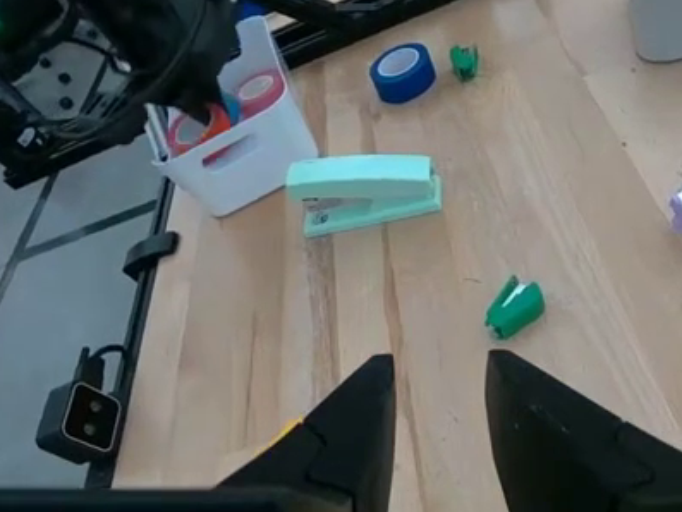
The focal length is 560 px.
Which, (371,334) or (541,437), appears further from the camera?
(371,334)

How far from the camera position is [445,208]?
0.43m

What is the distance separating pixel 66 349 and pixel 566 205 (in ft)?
6.48

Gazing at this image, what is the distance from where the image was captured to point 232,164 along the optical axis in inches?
19.74

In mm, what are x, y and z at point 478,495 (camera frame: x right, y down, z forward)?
(75, 130, 292)

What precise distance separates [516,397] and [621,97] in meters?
0.42

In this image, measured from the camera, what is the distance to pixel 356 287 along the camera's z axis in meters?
0.42

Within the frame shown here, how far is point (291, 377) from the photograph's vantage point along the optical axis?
15.62 inches

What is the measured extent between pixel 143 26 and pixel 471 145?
267 mm

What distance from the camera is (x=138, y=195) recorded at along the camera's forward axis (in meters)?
2.44

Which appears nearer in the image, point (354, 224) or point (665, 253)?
point (665, 253)

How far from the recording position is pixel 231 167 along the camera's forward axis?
0.50 meters

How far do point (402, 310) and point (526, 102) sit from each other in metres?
0.22

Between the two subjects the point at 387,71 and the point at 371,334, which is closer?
the point at 371,334

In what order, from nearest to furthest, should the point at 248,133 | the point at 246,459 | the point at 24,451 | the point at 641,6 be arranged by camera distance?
the point at 246,459
the point at 641,6
the point at 248,133
the point at 24,451

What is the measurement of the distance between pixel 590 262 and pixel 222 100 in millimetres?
346

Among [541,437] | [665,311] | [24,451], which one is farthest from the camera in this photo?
[24,451]

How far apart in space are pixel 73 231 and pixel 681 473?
2713 mm

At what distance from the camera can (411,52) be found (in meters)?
0.54

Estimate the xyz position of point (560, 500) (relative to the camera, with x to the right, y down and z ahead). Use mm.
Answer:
(28, 31, 68)

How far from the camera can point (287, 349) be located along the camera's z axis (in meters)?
0.41

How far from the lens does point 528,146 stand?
17.17 inches

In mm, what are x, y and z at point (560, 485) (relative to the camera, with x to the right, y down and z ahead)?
(28, 29, 67)
